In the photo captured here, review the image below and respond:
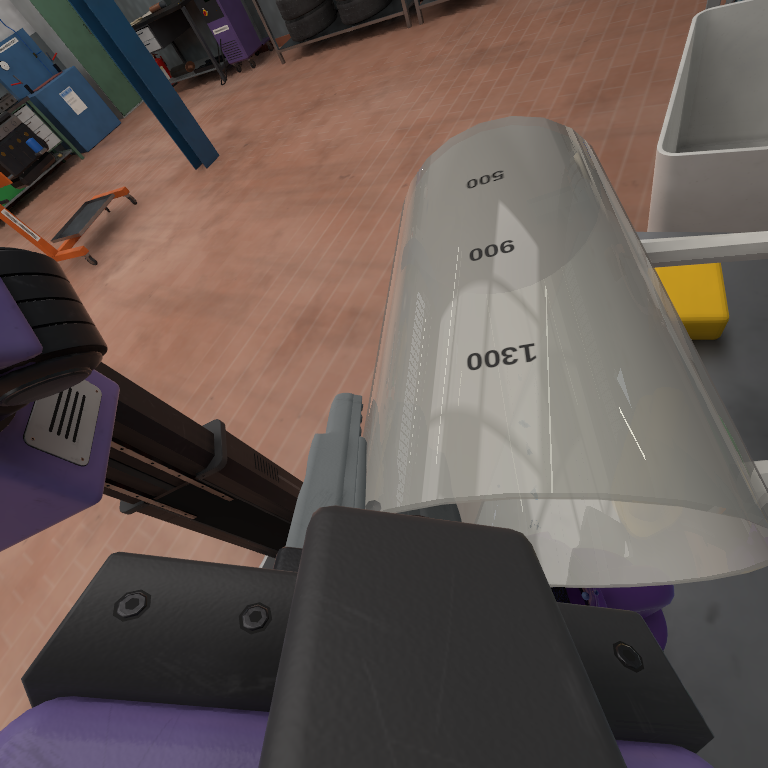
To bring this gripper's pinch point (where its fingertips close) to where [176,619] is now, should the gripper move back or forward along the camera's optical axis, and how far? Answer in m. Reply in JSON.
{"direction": "back", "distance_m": 0.099}

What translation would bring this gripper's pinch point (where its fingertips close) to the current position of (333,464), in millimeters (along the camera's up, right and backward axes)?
(-5, -10, 47)

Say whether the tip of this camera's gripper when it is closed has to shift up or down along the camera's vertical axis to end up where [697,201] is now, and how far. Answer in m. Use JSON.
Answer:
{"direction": "up", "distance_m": 0.368}

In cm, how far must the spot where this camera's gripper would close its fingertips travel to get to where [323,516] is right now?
10.5

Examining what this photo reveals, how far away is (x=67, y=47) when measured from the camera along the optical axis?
597.3 cm

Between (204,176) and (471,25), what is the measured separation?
2862 mm

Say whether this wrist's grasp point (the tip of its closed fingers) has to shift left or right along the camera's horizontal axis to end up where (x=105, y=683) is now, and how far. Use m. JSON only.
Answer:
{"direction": "left", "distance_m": 0.030}

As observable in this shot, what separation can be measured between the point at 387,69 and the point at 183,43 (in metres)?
4.742

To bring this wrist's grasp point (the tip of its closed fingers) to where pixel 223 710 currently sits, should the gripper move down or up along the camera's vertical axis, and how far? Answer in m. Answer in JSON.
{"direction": "down", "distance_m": 0.024}

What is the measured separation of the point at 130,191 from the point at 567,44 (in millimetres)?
4501

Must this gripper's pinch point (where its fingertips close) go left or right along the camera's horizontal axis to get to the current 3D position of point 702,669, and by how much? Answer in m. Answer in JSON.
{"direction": "right", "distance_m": 0.283}

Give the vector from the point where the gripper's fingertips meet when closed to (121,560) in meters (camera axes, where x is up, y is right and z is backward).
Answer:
(-0.011, -0.038, 0.093)

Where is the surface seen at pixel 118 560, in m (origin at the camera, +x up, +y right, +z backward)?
(-0.028, -0.043, -0.064)

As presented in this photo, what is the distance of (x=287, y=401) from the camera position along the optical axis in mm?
1920

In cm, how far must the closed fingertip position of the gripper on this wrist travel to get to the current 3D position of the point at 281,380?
192.5

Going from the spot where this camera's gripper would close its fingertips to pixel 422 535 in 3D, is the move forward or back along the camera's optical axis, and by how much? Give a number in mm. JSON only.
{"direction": "back", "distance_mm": 105}

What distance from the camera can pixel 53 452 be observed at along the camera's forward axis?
0.379 meters

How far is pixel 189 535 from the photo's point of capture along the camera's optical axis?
170.0 centimetres

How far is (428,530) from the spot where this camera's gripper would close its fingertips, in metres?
0.105

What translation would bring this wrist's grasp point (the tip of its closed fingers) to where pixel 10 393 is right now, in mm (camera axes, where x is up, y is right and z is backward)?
(11, -261, -126)
